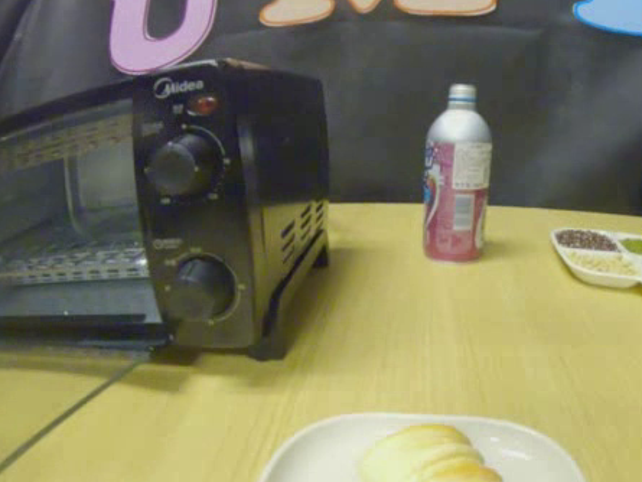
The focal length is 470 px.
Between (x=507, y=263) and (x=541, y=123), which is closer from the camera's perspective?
(x=507, y=263)

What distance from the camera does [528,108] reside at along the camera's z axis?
670mm

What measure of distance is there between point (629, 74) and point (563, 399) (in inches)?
25.48

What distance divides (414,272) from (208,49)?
2.064 ft

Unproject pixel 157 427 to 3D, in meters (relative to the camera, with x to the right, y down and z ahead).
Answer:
(-0.106, 0.115, 0.252)

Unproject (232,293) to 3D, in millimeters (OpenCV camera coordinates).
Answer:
(-53, 33, 281)

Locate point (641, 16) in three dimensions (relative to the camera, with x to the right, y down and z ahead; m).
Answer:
(0.439, -0.462, 0.558)

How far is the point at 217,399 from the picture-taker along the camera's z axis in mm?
275

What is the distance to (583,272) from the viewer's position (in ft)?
1.303

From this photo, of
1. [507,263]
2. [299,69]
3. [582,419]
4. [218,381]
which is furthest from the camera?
[299,69]

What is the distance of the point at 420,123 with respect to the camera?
72.2 centimetres

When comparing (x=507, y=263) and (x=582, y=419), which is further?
(x=507, y=263)

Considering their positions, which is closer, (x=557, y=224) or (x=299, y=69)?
(x=557, y=224)

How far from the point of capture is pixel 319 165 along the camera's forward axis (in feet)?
1.440

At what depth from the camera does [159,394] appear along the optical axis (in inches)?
11.21

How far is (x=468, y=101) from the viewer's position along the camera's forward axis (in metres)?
0.442

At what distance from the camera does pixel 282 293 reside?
0.326 m

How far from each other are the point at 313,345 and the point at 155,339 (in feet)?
0.372

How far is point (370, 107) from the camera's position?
735 mm

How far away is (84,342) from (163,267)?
0.104 metres

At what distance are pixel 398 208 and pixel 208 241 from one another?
47.7 cm

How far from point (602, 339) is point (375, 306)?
184 millimetres

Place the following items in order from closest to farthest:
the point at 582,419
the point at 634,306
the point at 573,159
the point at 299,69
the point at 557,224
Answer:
the point at 582,419 < the point at 634,306 < the point at 557,224 < the point at 573,159 < the point at 299,69
